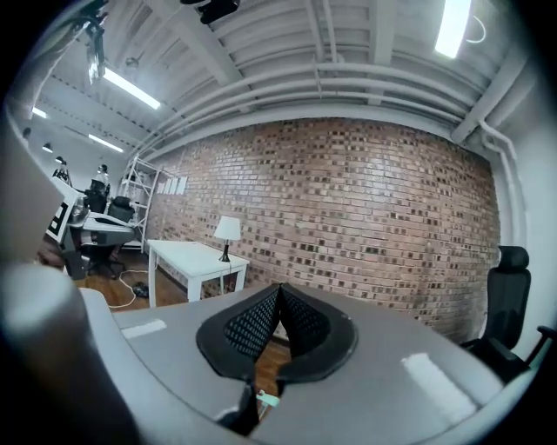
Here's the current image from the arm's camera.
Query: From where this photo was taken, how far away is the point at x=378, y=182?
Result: It's 94.8 cm away.
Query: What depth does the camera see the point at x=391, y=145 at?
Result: I'd say 94.0 cm.
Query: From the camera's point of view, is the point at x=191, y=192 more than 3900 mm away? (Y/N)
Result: N
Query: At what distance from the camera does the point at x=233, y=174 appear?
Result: Looks like 143.1 cm.
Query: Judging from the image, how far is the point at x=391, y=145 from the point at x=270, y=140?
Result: Approximately 127.4 cm.
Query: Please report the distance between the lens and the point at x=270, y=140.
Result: It's about 135.7 cm away.
